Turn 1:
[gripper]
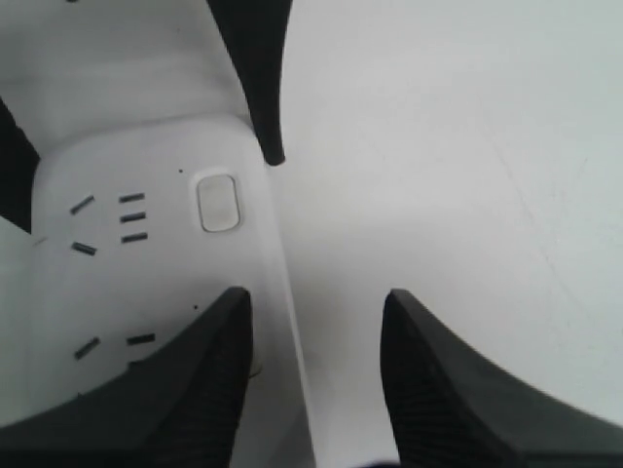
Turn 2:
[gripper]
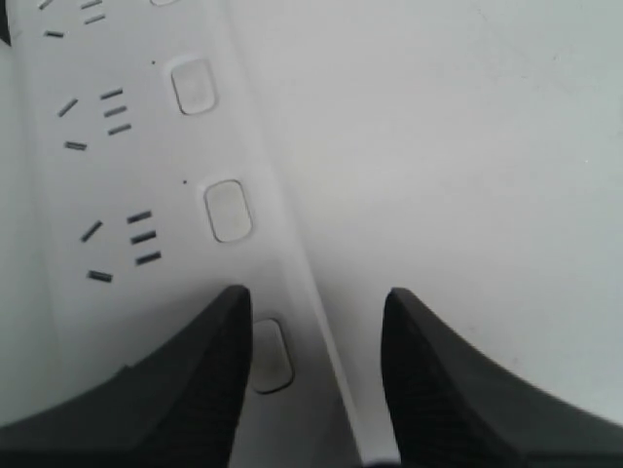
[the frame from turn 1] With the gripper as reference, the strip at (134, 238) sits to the left.
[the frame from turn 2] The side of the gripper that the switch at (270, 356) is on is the left.
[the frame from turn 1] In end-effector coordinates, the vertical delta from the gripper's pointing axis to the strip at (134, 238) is 0.019 meters up.
